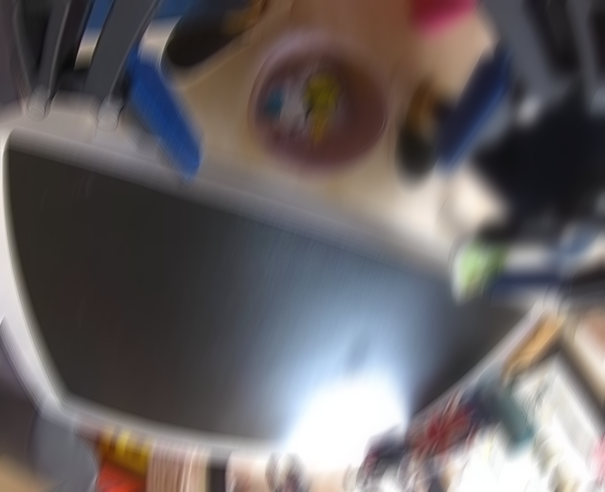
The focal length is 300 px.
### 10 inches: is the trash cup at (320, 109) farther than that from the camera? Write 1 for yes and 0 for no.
1

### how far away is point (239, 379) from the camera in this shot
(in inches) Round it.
12 inches

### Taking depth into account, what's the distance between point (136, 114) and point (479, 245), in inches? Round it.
6 inches

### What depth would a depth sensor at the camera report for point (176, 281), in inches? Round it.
9 inches

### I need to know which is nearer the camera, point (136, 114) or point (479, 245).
point (136, 114)

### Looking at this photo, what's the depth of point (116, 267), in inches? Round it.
8 inches

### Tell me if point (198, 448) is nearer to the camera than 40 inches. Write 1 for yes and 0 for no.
1

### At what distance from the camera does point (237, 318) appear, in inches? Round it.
10 inches

